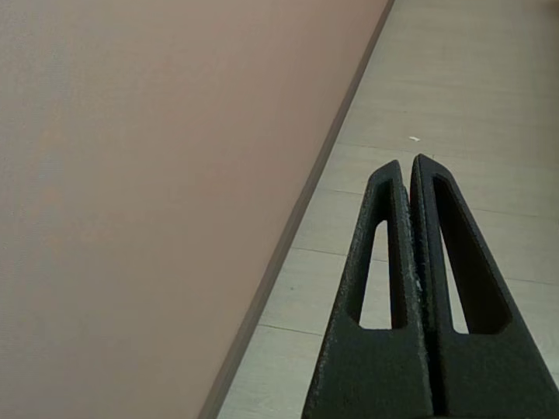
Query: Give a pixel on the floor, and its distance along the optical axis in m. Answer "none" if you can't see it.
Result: (486, 107), 1.444 m
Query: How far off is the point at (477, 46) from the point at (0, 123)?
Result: Around 1.763 m.
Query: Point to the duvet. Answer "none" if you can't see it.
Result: none
